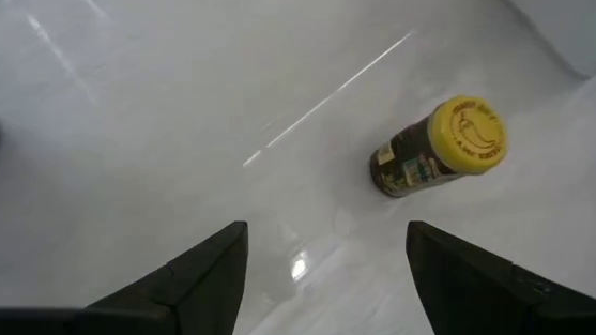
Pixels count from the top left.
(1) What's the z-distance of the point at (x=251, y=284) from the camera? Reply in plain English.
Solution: The camera is separated from the point at (x=251, y=284) by 10.4 inches.
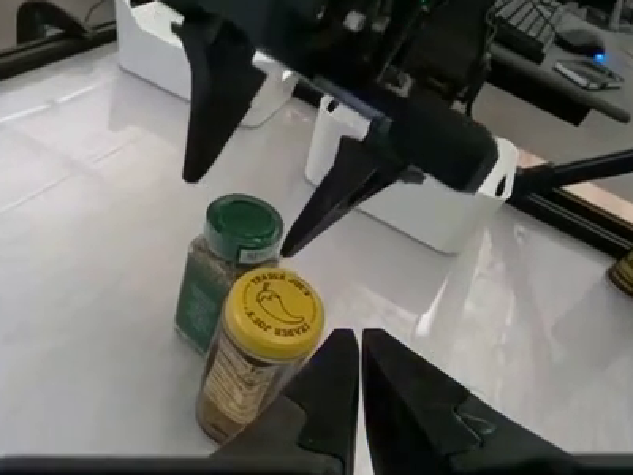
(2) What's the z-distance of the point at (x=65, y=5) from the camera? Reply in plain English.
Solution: The camera is separated from the point at (x=65, y=5) by 96.3 inches.
